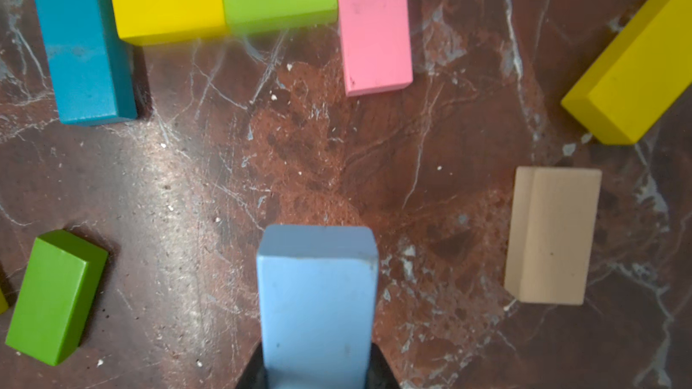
1. Tell me how long the green block at (x=66, y=265) is, end to end.
The object referred to as the green block at (x=66, y=265) is roughly 0.064 m long.
2. The yellow block at (x=655, y=66) is how far from the camera?
The range from the camera to the yellow block at (x=655, y=66) is 0.120 m.
